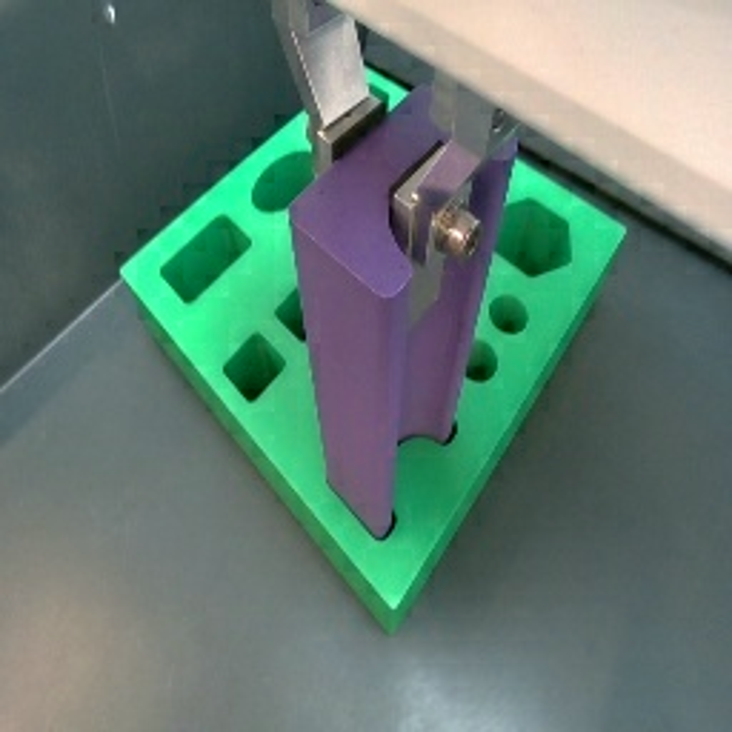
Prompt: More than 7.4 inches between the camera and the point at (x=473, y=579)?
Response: Yep.

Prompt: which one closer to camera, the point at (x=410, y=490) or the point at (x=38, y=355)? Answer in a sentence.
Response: It's the point at (x=410, y=490).

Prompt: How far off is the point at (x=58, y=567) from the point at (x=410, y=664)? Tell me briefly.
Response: Somewhere around 7.9 inches.

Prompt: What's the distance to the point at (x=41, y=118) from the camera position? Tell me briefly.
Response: Roughly 11.1 inches from the viewpoint.

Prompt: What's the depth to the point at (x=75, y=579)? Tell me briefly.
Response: Looks like 9.8 inches.

